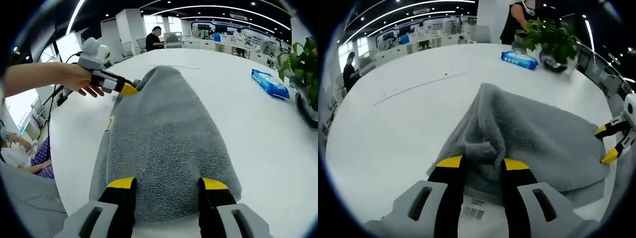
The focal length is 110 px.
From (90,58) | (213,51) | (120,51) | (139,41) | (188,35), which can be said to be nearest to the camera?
(90,58)

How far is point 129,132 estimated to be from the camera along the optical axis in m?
0.159

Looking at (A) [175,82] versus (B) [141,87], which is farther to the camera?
(B) [141,87]

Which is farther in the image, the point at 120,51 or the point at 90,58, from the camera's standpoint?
the point at 120,51

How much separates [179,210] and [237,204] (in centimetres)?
5.4

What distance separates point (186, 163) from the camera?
110 millimetres

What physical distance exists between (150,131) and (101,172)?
92 millimetres

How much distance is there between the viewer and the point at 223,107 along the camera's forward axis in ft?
0.643

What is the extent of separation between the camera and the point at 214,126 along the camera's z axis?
14.3 cm

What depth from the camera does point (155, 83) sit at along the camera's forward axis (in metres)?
0.245

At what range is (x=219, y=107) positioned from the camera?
0.200 m

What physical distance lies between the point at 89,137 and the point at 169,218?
21.7 cm

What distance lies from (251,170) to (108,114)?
0.994 feet

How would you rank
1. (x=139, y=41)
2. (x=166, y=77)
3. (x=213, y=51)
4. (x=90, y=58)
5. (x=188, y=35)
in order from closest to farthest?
(x=90, y=58) → (x=166, y=77) → (x=213, y=51) → (x=139, y=41) → (x=188, y=35)

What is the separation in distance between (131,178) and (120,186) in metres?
0.017

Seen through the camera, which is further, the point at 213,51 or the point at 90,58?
the point at 213,51

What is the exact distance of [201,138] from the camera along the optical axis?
0.432ft

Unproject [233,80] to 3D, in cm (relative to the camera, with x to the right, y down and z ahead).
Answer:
(24.3, -13.6, 28.8)

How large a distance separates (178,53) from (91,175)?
0.825 m

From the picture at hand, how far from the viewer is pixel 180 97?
20.3 centimetres

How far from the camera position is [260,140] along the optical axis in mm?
123

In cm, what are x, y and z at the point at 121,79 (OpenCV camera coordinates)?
(-10.7, -11.3, 28.6)

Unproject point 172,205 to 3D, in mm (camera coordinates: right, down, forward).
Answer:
(11, 81, 80)
